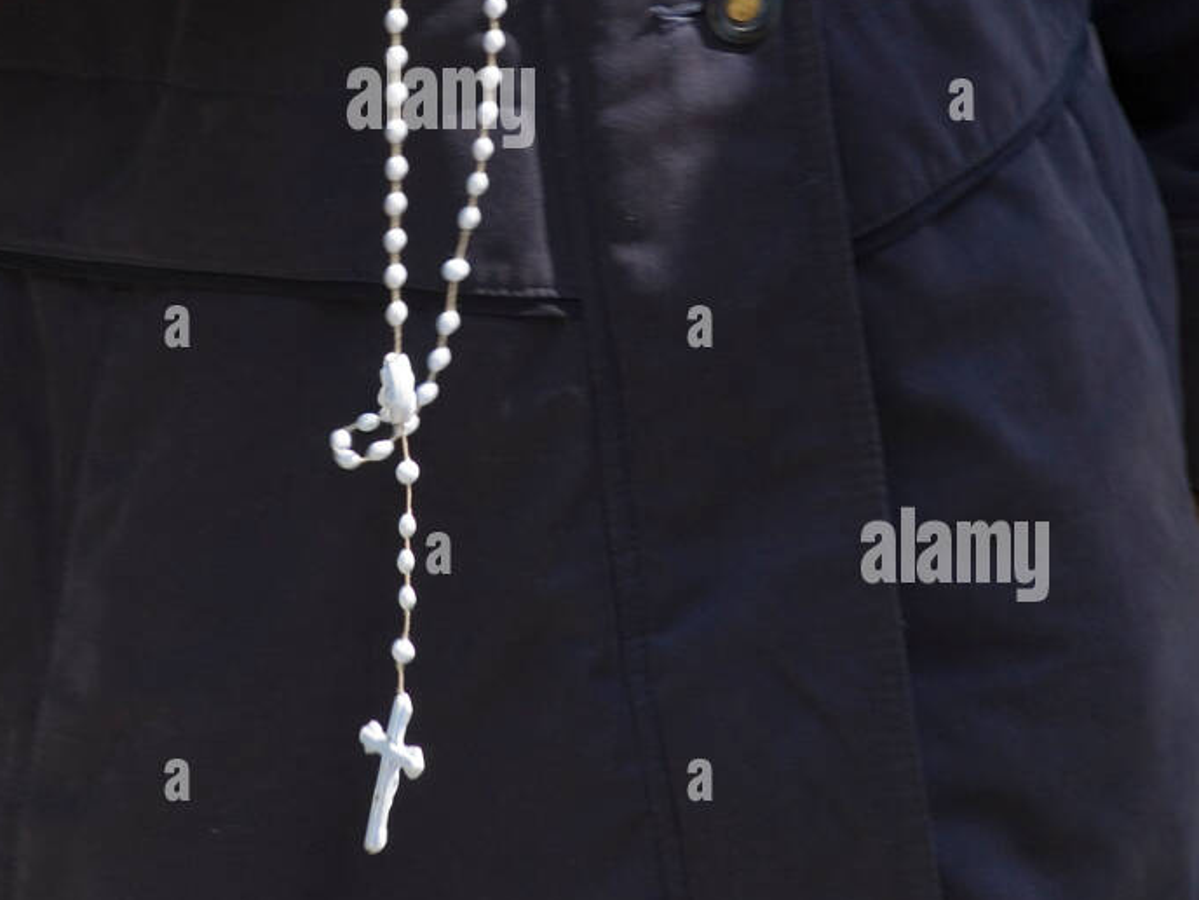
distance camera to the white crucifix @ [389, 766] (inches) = 39.7
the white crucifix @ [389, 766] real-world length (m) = 0.043
